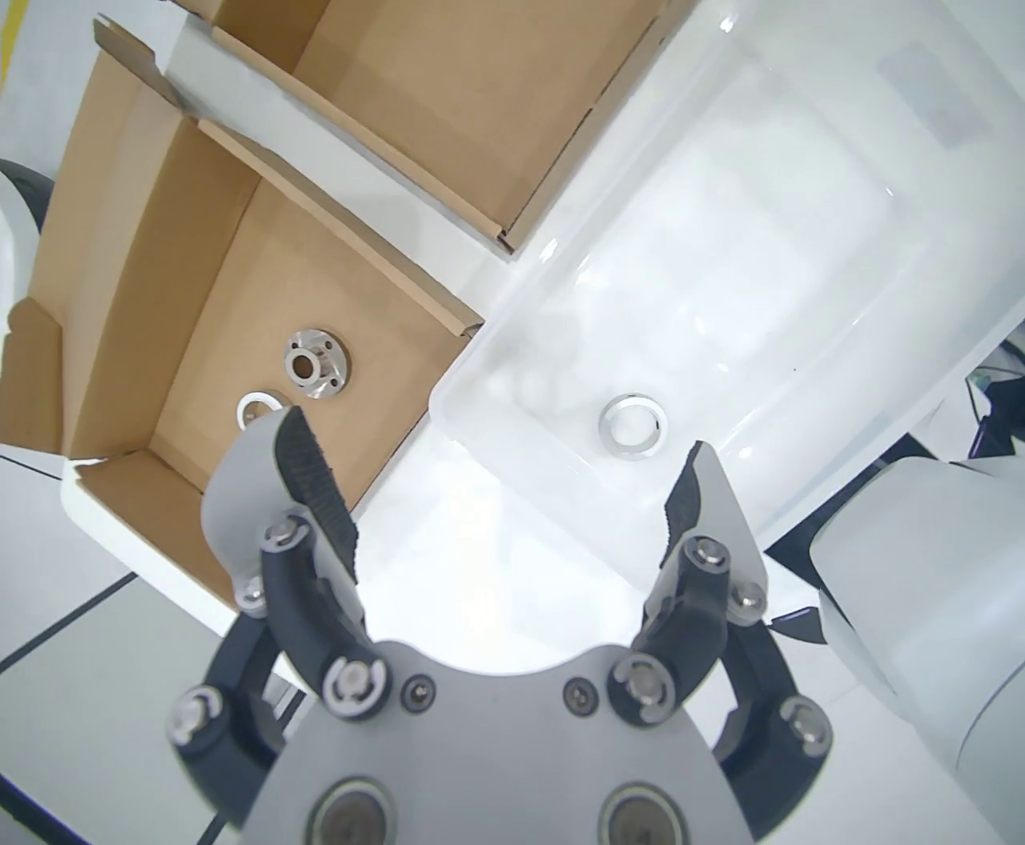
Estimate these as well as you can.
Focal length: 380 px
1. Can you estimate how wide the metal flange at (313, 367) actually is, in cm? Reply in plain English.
The real width of the metal flange at (313, 367) is roughly 4.9 centimeters.
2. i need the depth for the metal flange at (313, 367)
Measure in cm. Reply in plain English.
The metal flange at (313, 367) lies at roughly 30.2 centimeters from the camera.
